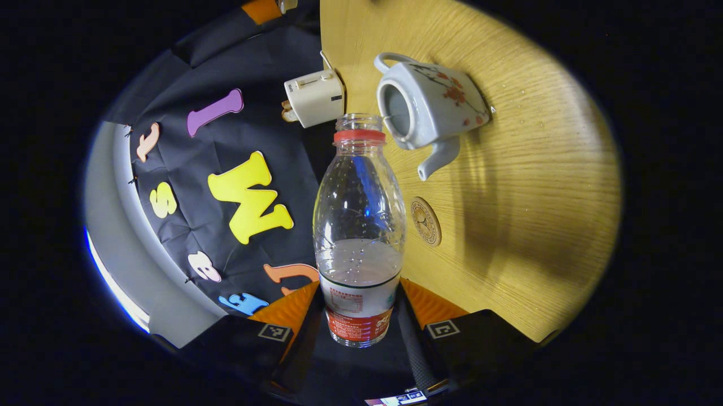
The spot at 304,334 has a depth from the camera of 7 cm.
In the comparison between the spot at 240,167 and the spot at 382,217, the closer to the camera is the spot at 382,217.
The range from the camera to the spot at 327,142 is 60 cm.
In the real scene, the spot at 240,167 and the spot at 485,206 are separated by 74 cm, point to point.
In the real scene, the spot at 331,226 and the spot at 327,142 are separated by 58 cm, point to point.
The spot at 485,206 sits 15 cm from the camera.
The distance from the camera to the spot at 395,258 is 10 cm.
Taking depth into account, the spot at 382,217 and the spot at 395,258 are 3 cm apart.
